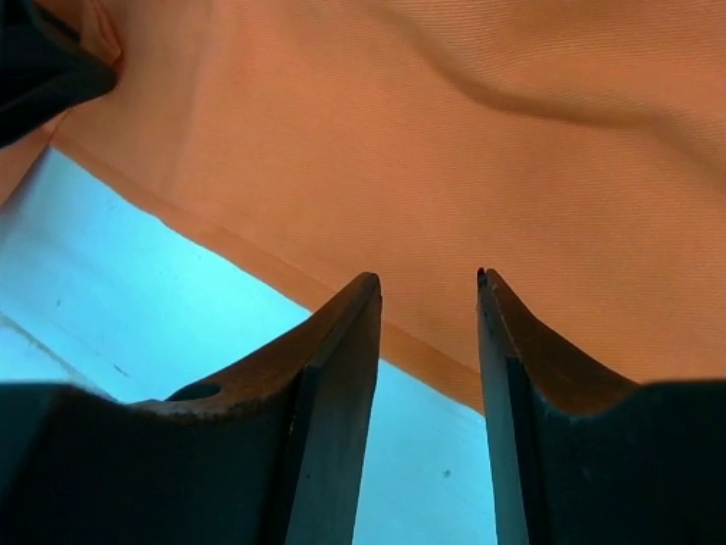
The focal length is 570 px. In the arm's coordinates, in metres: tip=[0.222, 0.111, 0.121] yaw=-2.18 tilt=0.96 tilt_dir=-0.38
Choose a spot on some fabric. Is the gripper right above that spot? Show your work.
Fabric: pixel (607, 82)
Going straight down, the gripper lands at: (506, 266)
Error right in the picture ~ 0.042 m
Error up in the picture ~ 0.072 m
Picture right, in the arm's axes = (cos(yaw), sin(yaw)) = (cos(-2.18), sin(-2.18)) = (-0.572, -0.820)
Picture up, in the arm's axes = (-sin(yaw), cos(yaw)) = (0.820, -0.572)
Move = error right * picture right + error up * picture up = 0.042 * (-0.572, -0.820) + 0.072 * (0.820, -0.572) = (0.035, -0.076) m
Target = tip + move = (0.222, 0.111) + (0.035, -0.076) = (0.257, 0.035) m
Distance to move = sqrt(0.035**2 + (-0.076)**2) = 0.084 m
Lined up (within 0.02 m)? 0.084 >= 0.02, so no
